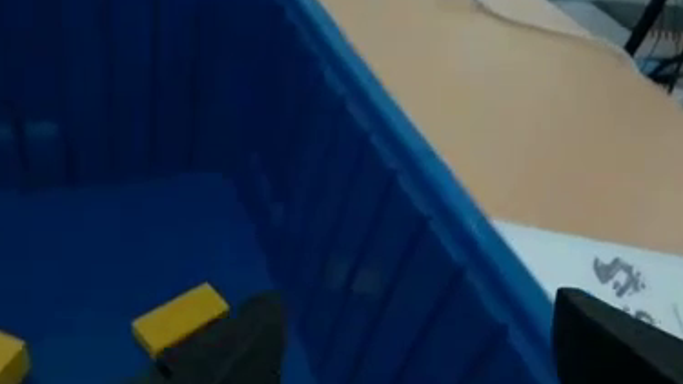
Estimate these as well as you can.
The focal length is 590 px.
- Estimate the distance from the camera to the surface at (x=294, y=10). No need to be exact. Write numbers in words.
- four hundred five millimetres
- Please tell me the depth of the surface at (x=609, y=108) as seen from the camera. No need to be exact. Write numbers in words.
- eight hundred sixty-nine millimetres
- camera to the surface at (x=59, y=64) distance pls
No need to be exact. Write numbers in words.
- four hundred thirty millimetres
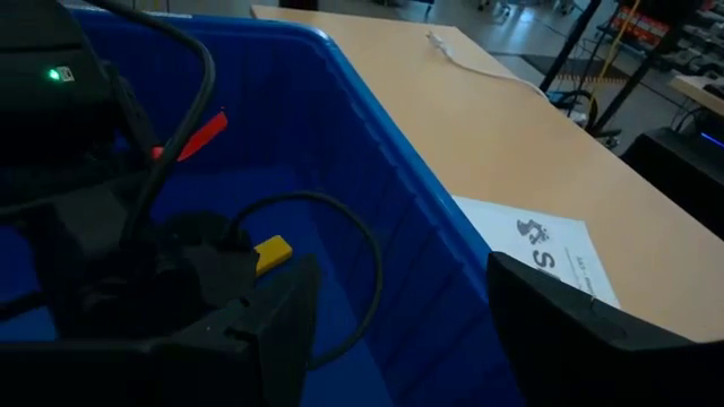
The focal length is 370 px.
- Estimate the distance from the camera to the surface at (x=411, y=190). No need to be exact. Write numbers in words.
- two hundred eighty-two millimetres
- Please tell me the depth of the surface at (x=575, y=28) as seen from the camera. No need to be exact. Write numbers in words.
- two thousand three hundred ninety-one millimetres
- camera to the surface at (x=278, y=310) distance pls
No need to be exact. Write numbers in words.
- sixty-nine millimetres
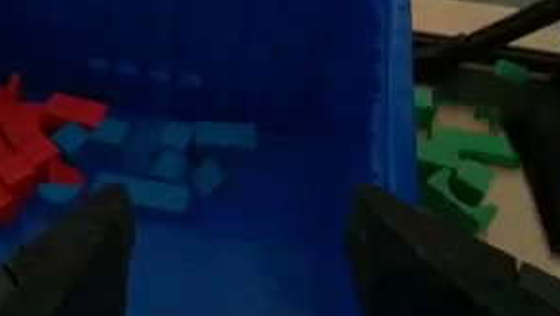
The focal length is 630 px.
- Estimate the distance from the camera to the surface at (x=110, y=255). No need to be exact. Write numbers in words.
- eighty-five millimetres
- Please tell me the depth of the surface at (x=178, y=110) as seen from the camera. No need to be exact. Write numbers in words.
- six hundred fourteen millimetres
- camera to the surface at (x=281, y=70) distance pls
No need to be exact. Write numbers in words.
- five hundred sixty-nine millimetres
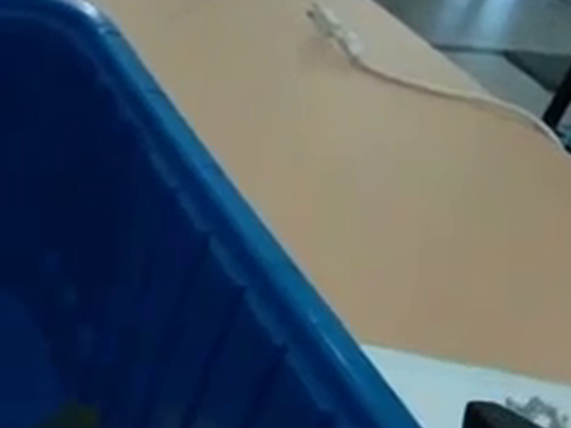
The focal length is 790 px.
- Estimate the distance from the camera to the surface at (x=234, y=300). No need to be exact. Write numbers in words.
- three hundred two millimetres
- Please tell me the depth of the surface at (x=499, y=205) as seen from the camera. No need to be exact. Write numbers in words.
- eight hundred ninety-one millimetres
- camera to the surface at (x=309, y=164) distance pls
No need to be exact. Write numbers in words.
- eight hundred twenty-nine millimetres
